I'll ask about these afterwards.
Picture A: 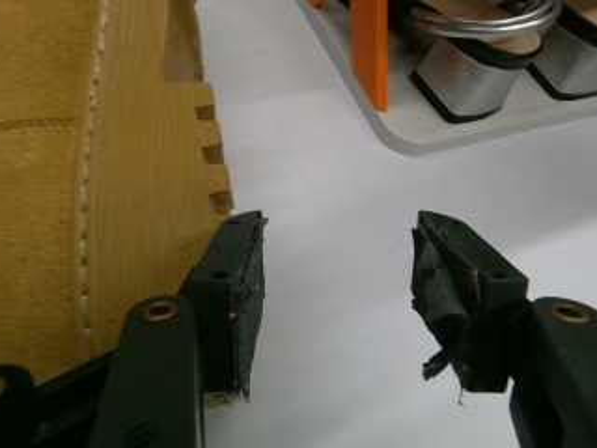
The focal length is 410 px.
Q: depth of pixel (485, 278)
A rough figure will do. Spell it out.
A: seven centimetres
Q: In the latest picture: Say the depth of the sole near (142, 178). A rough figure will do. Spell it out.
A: twelve centimetres
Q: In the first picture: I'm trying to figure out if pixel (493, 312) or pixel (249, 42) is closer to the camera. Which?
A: pixel (493, 312)
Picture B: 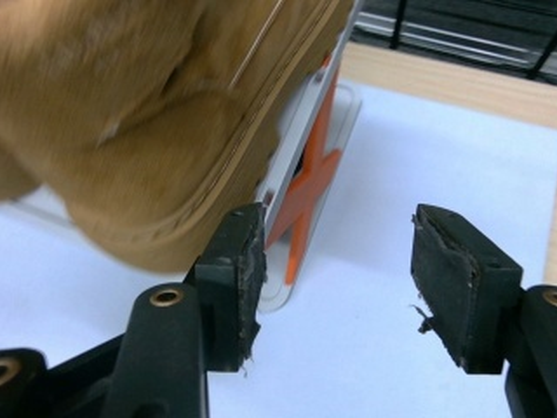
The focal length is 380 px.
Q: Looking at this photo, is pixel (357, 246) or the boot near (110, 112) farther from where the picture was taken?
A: pixel (357, 246)
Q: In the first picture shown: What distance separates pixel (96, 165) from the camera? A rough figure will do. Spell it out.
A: twelve centimetres
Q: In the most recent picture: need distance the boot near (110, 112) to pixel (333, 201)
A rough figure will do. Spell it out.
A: twenty-seven centimetres
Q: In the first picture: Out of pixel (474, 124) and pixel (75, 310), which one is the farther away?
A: pixel (474, 124)
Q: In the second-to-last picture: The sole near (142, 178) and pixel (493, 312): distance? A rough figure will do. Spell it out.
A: ten centimetres
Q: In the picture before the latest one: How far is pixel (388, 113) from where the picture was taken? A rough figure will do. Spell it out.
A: twenty-six centimetres
